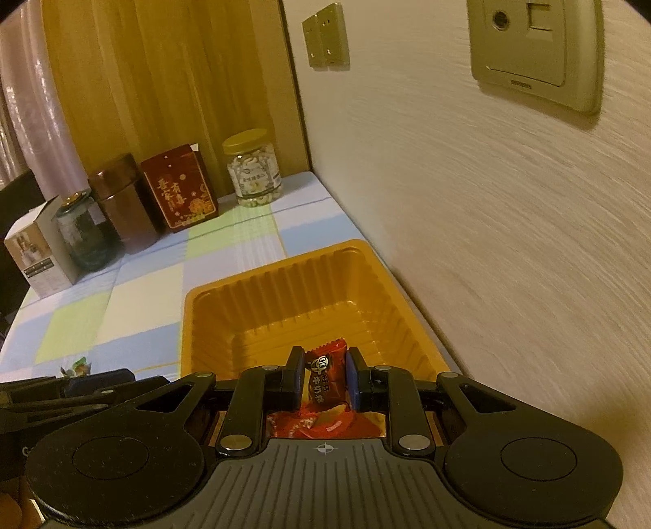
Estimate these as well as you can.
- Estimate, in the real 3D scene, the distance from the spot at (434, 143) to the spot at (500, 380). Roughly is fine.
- 20 cm
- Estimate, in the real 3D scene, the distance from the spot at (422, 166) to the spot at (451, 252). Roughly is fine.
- 8 cm
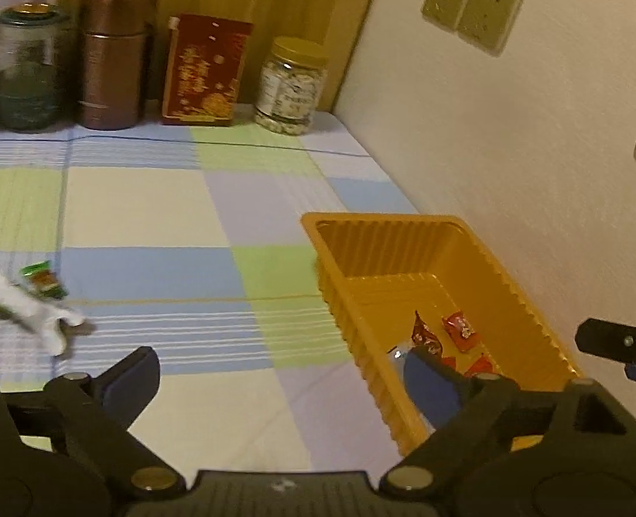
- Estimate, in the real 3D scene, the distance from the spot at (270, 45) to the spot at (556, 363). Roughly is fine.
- 62 cm
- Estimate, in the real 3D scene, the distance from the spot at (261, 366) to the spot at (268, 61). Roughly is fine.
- 48 cm
